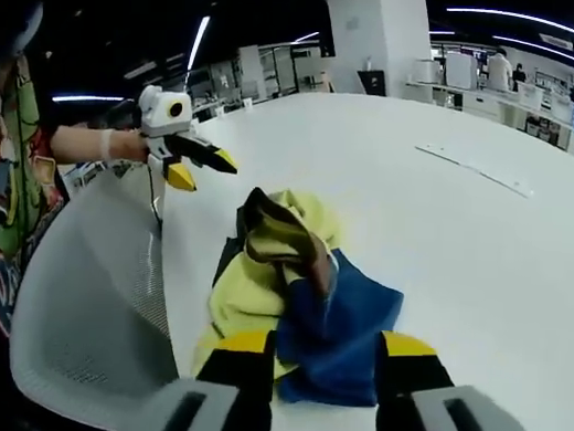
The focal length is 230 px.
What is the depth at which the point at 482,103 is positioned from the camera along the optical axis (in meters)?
1.402

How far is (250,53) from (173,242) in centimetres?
667.2

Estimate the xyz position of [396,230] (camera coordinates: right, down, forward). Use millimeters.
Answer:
(139, 19, 272)

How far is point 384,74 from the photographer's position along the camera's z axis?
89.25 inches

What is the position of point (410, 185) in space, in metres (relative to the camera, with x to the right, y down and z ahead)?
(0.206, -0.053, 0.352)

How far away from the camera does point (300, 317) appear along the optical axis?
0.532ft

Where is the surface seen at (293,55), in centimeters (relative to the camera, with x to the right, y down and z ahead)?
(0.3, -436.0, 529.1)

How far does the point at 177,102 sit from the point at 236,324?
12.48 inches

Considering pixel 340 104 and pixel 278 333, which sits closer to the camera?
pixel 278 333

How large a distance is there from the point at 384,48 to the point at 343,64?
0.800 meters

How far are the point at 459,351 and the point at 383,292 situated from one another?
0.314 feet

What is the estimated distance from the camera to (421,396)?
0.046 metres

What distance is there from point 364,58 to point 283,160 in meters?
2.852

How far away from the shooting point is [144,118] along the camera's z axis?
29.2 cm

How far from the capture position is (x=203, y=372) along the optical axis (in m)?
0.069

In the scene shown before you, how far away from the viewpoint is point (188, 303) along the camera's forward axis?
250 mm

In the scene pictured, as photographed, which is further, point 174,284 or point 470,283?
point 174,284

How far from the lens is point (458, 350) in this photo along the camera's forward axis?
13.2 cm

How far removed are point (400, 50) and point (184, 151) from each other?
3.056m

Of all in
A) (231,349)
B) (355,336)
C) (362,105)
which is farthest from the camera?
(362,105)

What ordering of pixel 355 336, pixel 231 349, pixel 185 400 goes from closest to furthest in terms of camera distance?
pixel 185 400, pixel 231 349, pixel 355 336

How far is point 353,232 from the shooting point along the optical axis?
285 mm

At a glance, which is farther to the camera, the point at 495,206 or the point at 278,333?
the point at 495,206
